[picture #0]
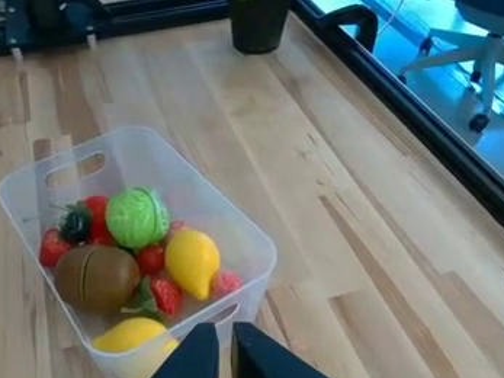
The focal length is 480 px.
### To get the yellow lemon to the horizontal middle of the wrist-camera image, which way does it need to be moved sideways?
right

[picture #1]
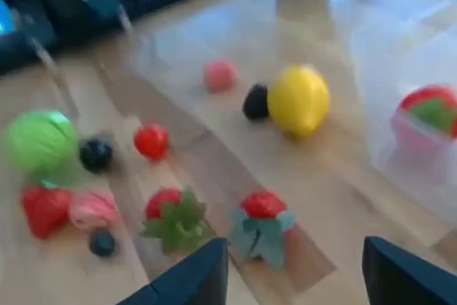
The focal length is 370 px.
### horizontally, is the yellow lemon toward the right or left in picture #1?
right

